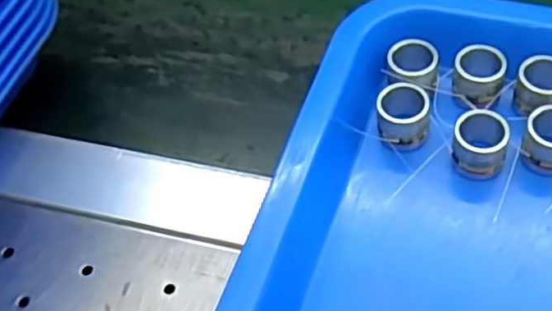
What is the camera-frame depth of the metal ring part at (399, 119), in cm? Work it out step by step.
Edges: (402, 81), (402, 149)
Actual size parallel to the image plane ≈ 3.2 cm
Size in pixels = 149 − 81 = 68 px
Focal length ≈ 660 px
Distance = focal length × actual size / size in pixels = 660 × 3.2 / 68 = 31.1 cm
